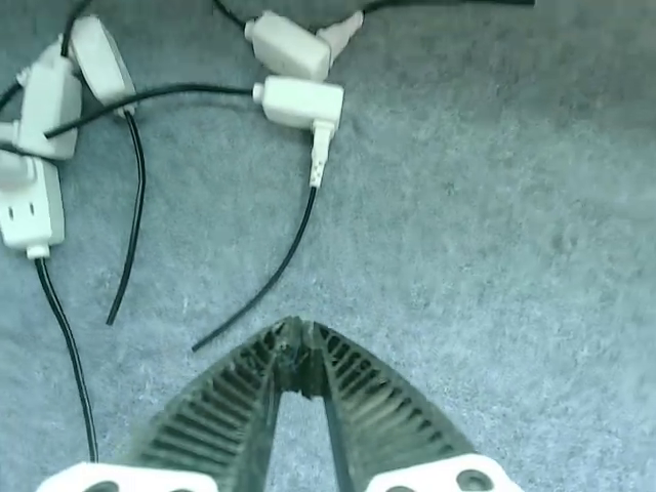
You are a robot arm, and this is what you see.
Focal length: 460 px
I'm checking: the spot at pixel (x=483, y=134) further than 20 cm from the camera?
yes
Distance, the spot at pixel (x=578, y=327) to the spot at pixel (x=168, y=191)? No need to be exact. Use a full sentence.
The vector from the spot at pixel (x=578, y=327) to the spot at pixel (x=168, y=191) has a length of 28 cm.
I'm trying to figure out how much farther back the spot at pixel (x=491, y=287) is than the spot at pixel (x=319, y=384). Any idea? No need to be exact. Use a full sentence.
The distance from the camera to the spot at pixel (x=491, y=287) exceeds that to the spot at pixel (x=319, y=384) by 19 cm.
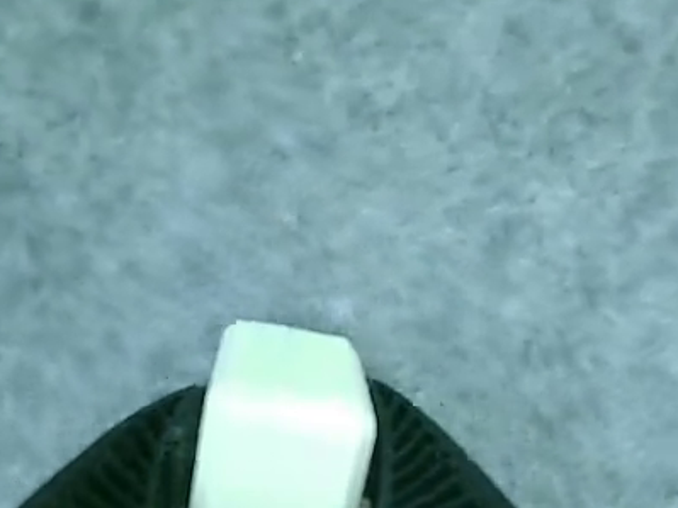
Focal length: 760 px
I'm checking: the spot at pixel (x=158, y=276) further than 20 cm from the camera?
no
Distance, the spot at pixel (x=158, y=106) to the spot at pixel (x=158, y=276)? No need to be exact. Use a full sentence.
The vector from the spot at pixel (x=158, y=106) to the spot at pixel (x=158, y=276) has a length of 3 cm.
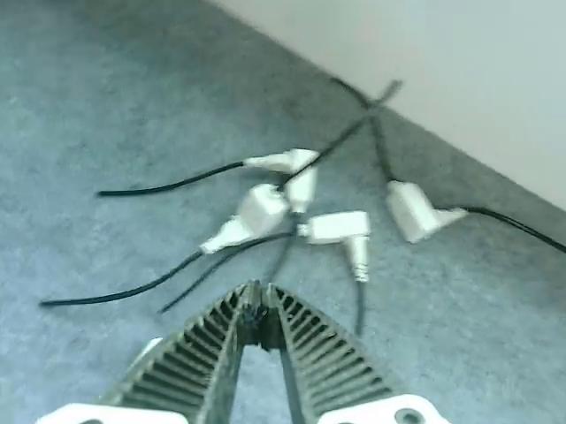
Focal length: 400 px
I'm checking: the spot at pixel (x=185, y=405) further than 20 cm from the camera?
no
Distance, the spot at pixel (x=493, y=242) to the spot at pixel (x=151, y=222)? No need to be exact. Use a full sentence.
The vector from the spot at pixel (x=493, y=242) to the spot at pixel (x=151, y=222) has a length of 32 cm.
